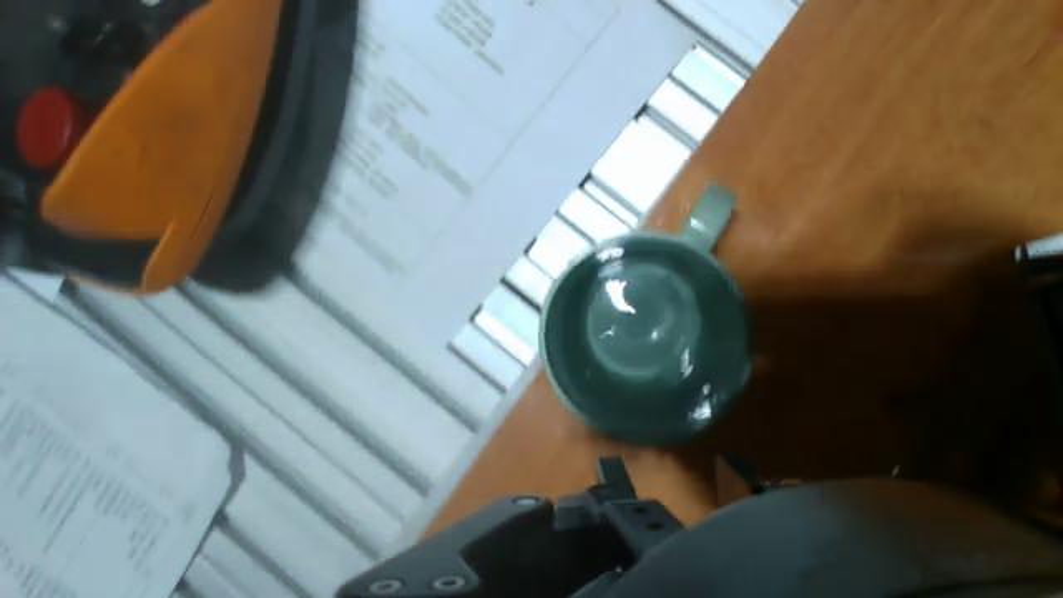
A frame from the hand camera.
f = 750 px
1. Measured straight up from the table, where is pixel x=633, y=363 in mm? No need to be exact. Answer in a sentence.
Measured up from the table, pixel x=633, y=363 is at 21 mm.
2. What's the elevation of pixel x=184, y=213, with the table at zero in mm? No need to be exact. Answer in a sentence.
Pixel x=184, y=213 is 109 mm above the table.
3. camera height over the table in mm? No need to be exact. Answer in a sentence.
The lens's height over the table is 392 mm.
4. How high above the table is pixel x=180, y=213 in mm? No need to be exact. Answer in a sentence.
Pixel x=180, y=213 is 110 mm above the table.
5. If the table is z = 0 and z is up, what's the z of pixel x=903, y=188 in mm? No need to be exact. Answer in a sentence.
Measured up from the table, pixel x=903, y=188 is at 0 mm.
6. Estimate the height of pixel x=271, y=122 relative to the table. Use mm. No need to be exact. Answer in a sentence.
Pixel x=271, y=122 is 59 mm above the table.
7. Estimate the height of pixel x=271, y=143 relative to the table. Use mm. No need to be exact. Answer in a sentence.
Measured up from the table, pixel x=271, y=143 is at 57 mm.
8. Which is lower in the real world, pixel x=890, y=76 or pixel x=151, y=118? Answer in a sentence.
Of pixel x=890, y=76 and pixel x=151, y=118, pixel x=890, y=76 is lower.
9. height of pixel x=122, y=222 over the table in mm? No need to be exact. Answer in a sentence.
Relative to the table, the height of pixel x=122, y=222 is 120 mm.
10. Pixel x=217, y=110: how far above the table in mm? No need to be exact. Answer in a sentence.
Measured up from the table, pixel x=217, y=110 is at 110 mm.
